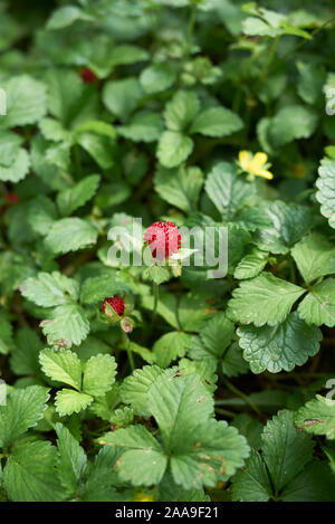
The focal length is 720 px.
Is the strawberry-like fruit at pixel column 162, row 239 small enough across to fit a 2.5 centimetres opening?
Yes
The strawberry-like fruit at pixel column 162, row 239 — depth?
Looks like 22.6 centimetres.
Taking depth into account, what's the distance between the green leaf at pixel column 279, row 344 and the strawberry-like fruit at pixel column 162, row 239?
About 5.1 centimetres, straight-line.
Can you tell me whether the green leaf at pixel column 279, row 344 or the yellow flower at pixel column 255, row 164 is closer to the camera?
That would be the green leaf.
